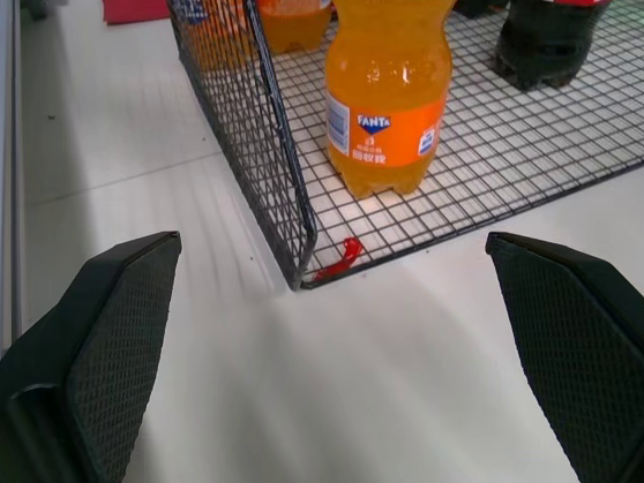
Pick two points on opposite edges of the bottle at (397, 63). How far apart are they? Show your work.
Real span: about 5.8 cm
Edges: (327, 61), (450, 65)
Apparent span = sqrt((450 - 327)^2 + (65 - 61)^2) = 123 px
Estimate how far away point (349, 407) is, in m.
0.183
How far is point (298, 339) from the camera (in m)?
0.204
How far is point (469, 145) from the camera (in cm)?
29.2
